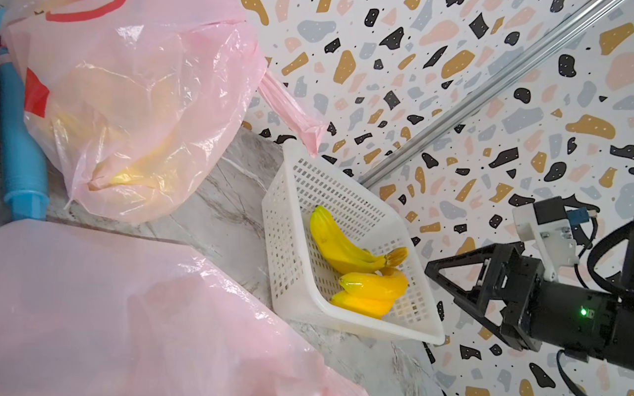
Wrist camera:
### whether the spot at (439, 306) is farther from the viewer than the spot at (551, 361)
Format: JSON
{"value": true}

### Can you tell how far the spot at (277, 73) is from the camera (cm)? Format: JSON
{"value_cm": 60.0}

### Which is farther away in this picture, the spot at (58, 129) or the spot at (412, 170)? Format: JSON
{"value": "spot at (412, 170)"}

### The spot at (107, 101) — depth (cm)? Format: JSON
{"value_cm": 25.7}

### For this image, determine the depth of the spot at (147, 86). Use cm. Format: JSON
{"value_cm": 28.0}

